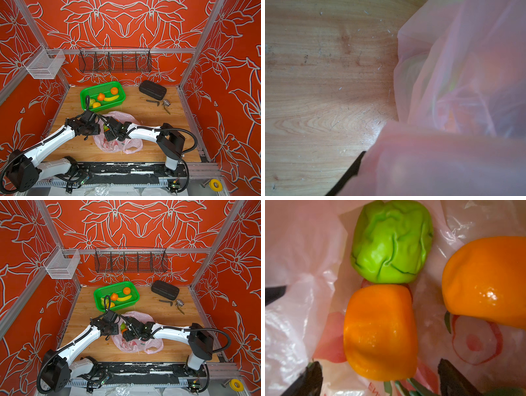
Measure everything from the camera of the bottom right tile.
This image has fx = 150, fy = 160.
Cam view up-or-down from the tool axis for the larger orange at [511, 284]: up
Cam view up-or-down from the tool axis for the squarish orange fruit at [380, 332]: up
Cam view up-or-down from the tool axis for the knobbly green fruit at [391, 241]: up
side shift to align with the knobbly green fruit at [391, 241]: 0.9 centimetres to the right
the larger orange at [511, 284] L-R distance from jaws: 7.2 centimetres to the right
